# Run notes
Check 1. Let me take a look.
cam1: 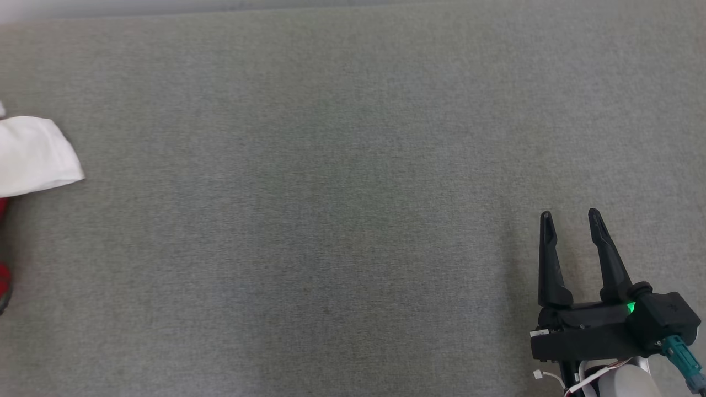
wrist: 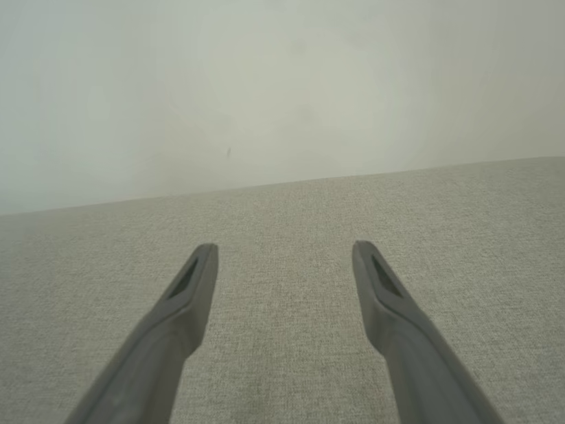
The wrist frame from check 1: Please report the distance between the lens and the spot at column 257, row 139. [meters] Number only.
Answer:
0.548
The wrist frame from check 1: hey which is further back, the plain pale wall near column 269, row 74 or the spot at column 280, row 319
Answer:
plain pale wall near column 269, row 74
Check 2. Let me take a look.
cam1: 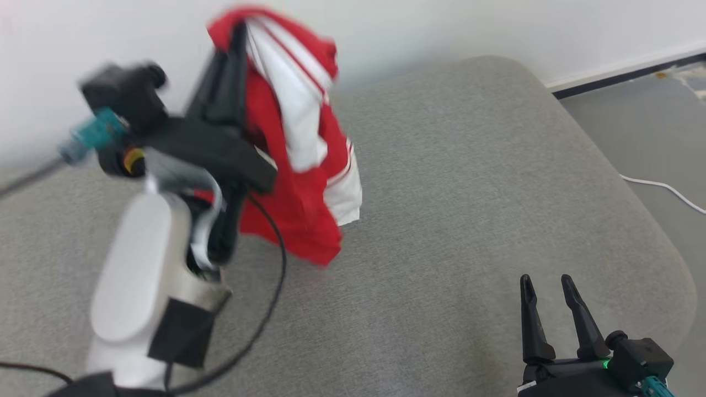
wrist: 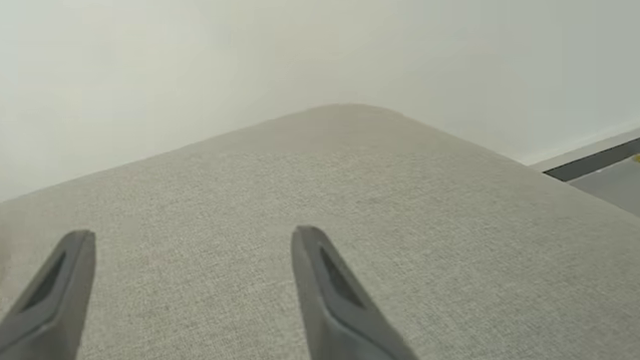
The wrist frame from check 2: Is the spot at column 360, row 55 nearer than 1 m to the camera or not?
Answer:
Yes.
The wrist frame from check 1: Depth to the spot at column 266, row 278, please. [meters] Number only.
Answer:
0.228
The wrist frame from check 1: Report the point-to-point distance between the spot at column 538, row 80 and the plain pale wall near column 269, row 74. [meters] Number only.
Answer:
0.391
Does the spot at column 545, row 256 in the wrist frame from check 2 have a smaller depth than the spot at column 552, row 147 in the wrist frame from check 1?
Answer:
Yes.
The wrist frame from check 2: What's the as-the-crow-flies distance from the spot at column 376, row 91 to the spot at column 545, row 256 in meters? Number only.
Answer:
0.516
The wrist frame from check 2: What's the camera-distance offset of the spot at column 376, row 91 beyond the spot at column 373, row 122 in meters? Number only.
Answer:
0.250
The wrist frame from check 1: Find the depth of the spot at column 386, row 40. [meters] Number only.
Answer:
0.478
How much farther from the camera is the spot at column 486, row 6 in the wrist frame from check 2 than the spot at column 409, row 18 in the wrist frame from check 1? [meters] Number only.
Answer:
0.351
